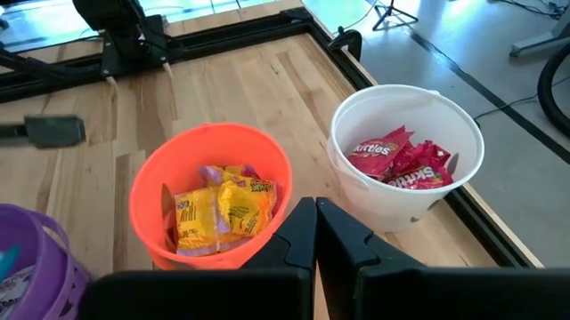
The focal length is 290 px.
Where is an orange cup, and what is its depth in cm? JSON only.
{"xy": [216, 143], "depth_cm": 31.4}
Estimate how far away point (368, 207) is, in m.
0.30
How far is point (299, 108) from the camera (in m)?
0.49
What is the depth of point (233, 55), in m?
0.59
